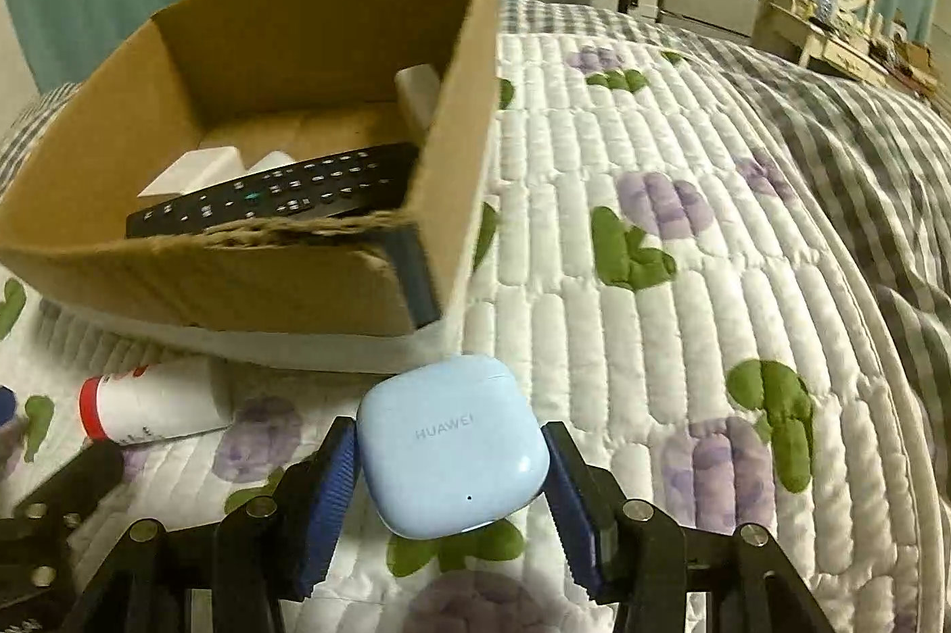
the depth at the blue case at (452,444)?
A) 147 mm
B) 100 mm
B
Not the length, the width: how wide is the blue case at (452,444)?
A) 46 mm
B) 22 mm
A
